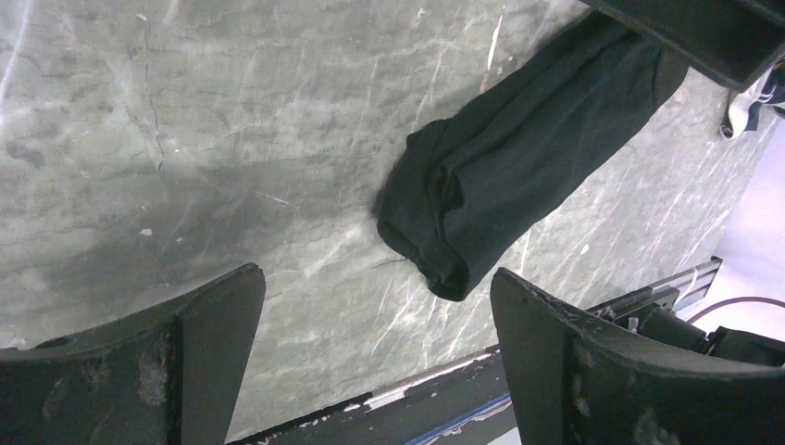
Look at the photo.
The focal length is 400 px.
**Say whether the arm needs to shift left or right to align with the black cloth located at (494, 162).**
right

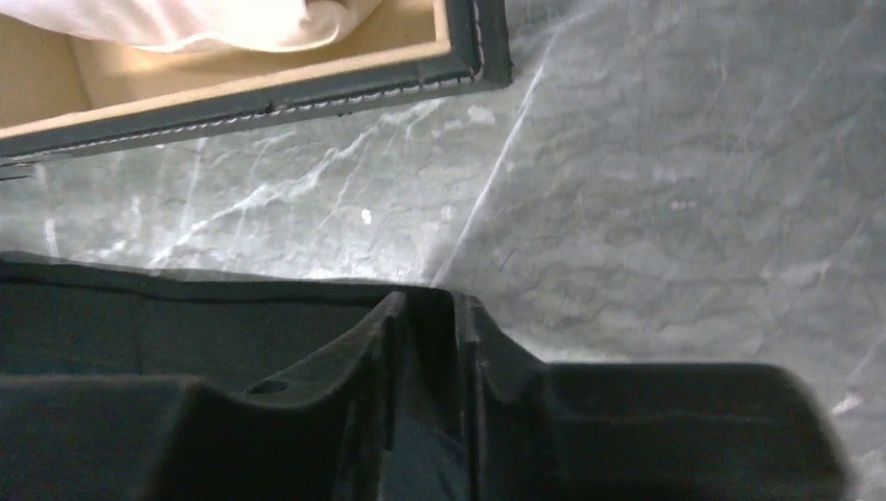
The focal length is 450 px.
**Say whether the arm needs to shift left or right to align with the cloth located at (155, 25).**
left

